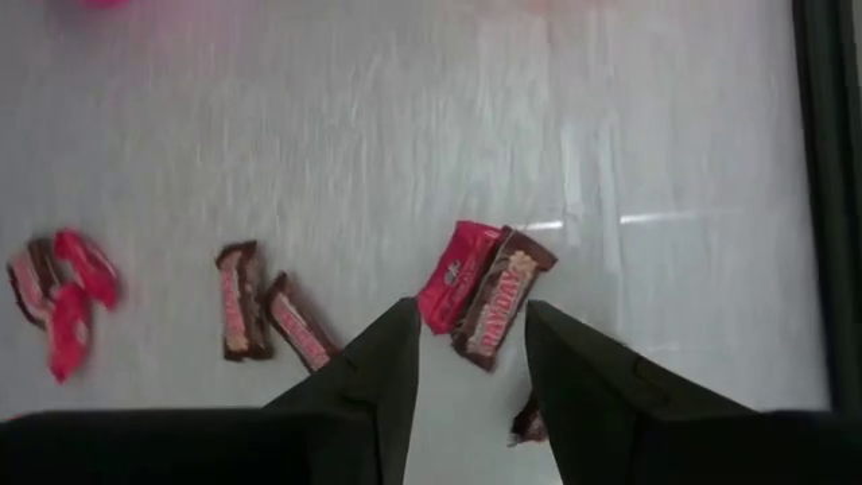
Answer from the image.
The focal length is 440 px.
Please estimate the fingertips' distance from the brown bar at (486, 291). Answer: about 0.19 metres
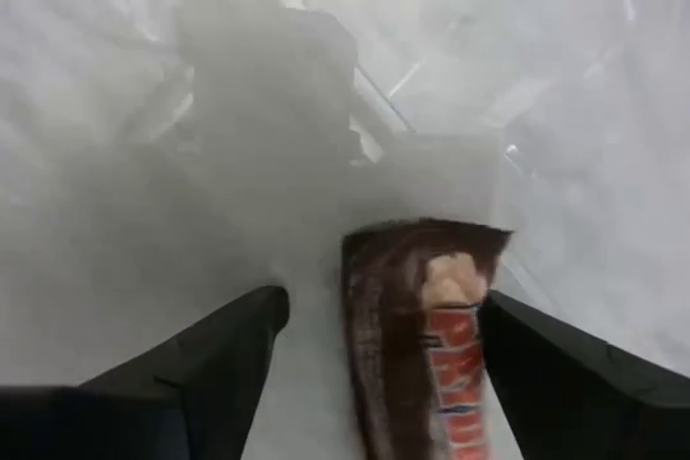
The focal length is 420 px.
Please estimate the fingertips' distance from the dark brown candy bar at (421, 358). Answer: about 0.02 metres
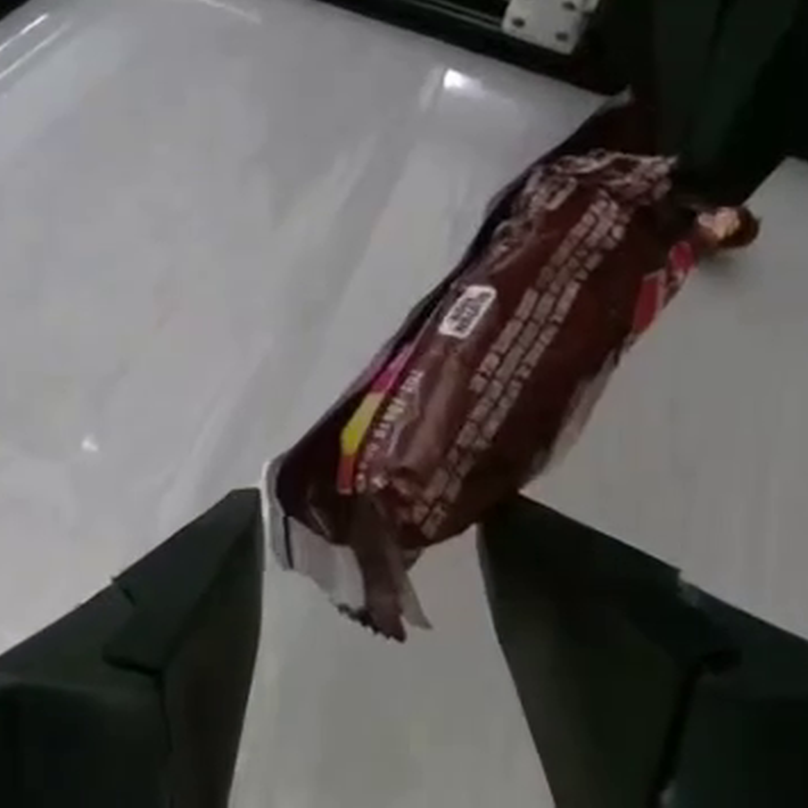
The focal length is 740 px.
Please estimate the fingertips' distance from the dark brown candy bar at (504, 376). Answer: about 0.03 metres
